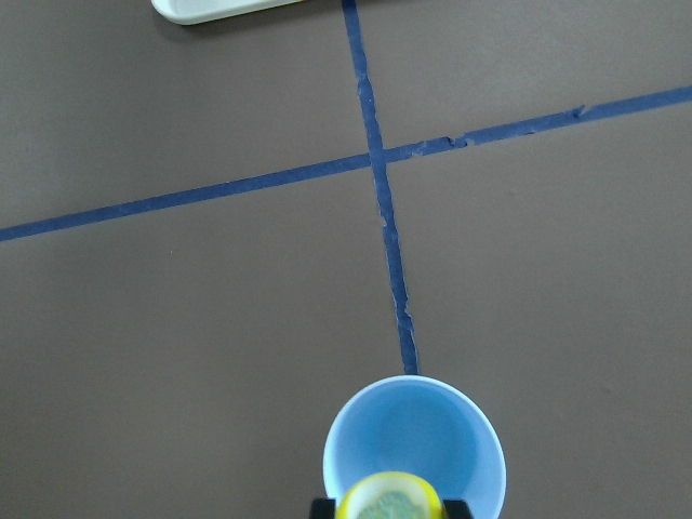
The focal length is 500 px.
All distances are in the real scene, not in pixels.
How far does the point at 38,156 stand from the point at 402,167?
0.28 metres

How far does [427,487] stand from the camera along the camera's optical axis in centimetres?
16.3

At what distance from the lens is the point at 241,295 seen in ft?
1.09

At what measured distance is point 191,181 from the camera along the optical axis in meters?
0.35

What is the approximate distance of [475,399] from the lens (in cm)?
29.5

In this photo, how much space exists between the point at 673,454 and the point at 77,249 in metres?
0.40

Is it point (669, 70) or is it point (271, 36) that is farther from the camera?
point (271, 36)

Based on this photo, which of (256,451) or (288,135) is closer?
(256,451)

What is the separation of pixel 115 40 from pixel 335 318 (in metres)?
0.28

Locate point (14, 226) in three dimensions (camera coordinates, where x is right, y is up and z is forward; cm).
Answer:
(-24.9, 2.3, 37.3)

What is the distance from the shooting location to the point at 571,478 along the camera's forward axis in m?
0.28

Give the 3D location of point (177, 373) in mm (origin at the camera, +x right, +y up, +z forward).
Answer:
(-111, -76, 328)

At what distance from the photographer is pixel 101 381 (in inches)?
13.27

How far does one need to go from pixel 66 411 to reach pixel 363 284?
0.718 feet

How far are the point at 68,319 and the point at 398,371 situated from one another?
9.16 inches

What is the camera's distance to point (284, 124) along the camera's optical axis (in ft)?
1.15

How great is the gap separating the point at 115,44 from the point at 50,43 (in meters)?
0.06

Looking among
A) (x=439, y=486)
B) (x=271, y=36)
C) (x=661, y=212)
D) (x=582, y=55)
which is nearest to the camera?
(x=439, y=486)

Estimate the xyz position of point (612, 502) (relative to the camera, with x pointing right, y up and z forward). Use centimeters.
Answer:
(14.4, -13.3, 27.1)

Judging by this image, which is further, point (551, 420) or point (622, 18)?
point (622, 18)

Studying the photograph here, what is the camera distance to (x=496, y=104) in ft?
1.07

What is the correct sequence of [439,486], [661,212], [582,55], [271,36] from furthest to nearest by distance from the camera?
1. [271,36]
2. [582,55]
3. [661,212]
4. [439,486]

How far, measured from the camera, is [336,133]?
342 millimetres
